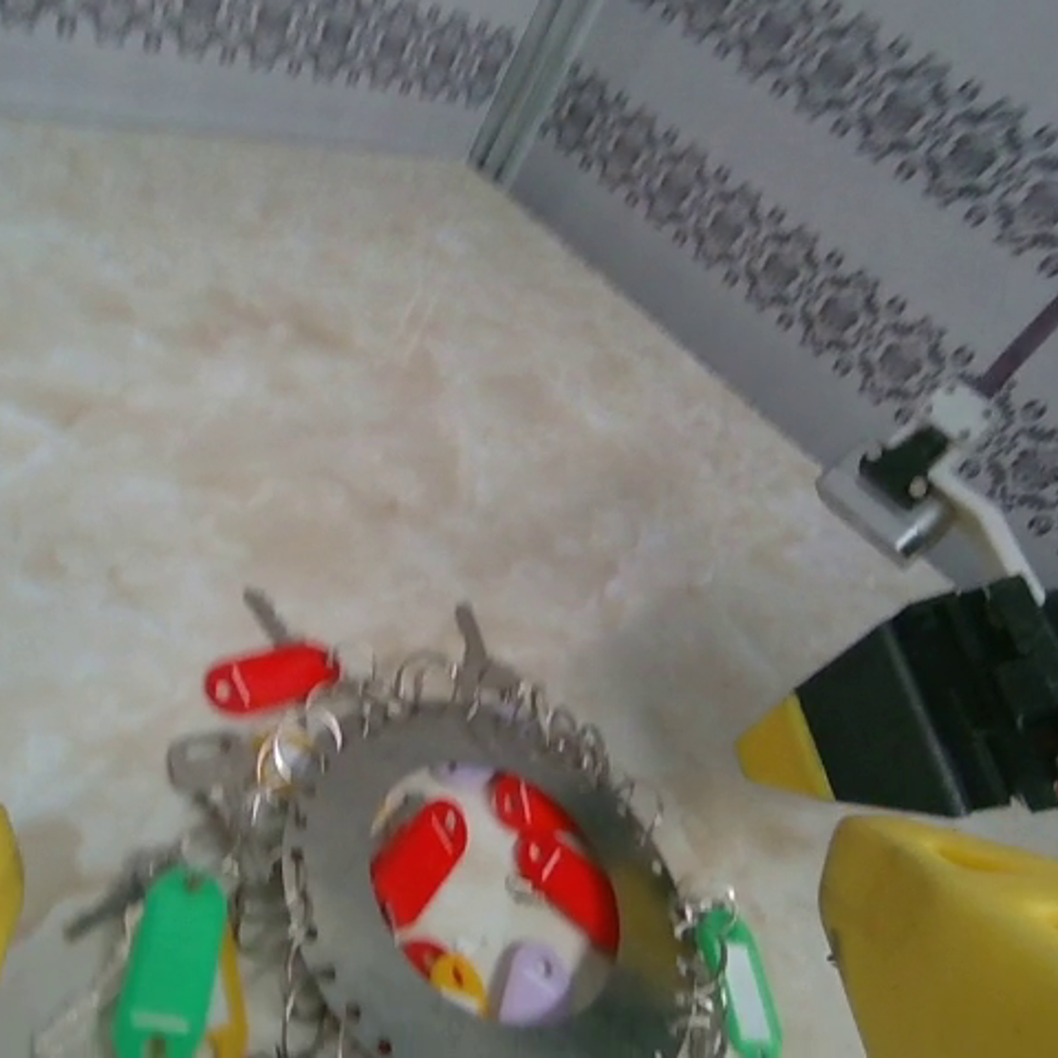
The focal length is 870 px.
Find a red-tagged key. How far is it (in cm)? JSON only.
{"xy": [422, 854], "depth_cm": 27.0}
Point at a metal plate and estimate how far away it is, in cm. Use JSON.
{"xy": [393, 1012], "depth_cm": 23.0}
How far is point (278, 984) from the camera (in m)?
0.234
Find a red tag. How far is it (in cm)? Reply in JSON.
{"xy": [276, 677], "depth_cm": 30.0}
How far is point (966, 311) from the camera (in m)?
0.614
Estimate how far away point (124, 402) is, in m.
0.372
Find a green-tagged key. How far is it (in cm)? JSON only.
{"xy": [173, 970], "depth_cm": 21.6}
